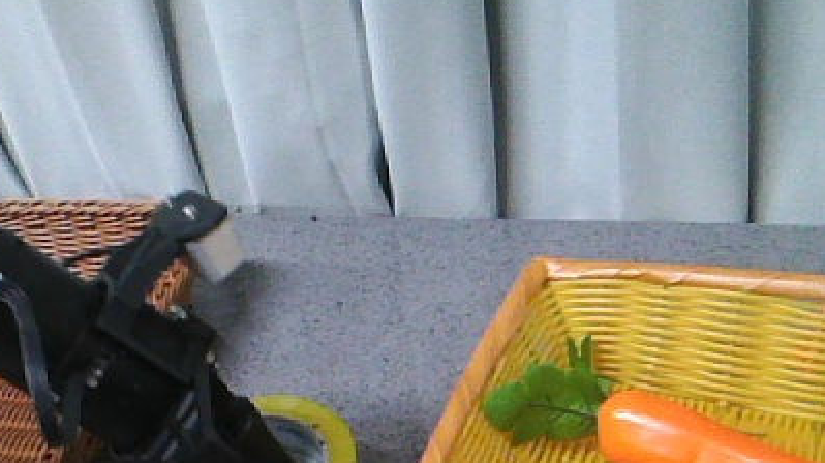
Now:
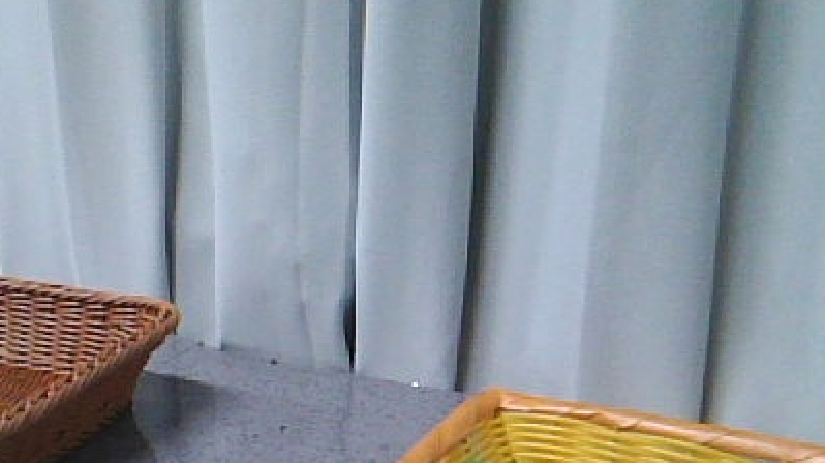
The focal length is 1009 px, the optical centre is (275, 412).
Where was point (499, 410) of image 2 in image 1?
[547, 280]
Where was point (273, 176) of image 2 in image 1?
[277, 43]
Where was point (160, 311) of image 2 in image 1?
hidden
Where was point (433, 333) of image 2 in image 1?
[468, 169]
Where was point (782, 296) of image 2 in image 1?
[823, 78]
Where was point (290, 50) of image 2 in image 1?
out of view
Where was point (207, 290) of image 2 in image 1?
[233, 157]
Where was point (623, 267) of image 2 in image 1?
[654, 76]
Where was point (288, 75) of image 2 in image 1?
out of view
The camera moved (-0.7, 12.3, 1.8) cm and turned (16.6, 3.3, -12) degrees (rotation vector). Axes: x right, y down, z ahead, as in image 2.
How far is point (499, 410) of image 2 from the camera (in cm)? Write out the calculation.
Match in image 1: (547, 280)
Lens distortion: small
Corrected for the turn = (547, 280) rotated by (-16.6, -3.3, 12) degrees = (479, 626)
Parallax in y = 626 - 410 = 216 px
Pixels from centre = 626 - 412 = 214 px
Depth = (focal length * move down - pixels from centre * move ahead) / parallax = (1009 * 12.3 - 214 * 1.8) / 216 = (12410.7 - 385.2) / 216 = 12025.5 / 216 = 55.7 cm
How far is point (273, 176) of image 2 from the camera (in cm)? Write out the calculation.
Match in image 1: (277, 43)
Lens distortion: small
Corrected for the turn = (277, 43) rotated by (-16.6, -3.3, 12) degrees = (263, 351)
Parallax in y = 351 - 176 = 175 px
Pixels from centre = 351 - 412 = -61 px
Depth = (focal length * move down - pixels from centre * move ahead) / parallax = (1009 * 12.3 - (-61) * 1.8) / 175 = (12410.7 - (-109.8)) / 175 = 12520.5 / 175 = 71.5 cm
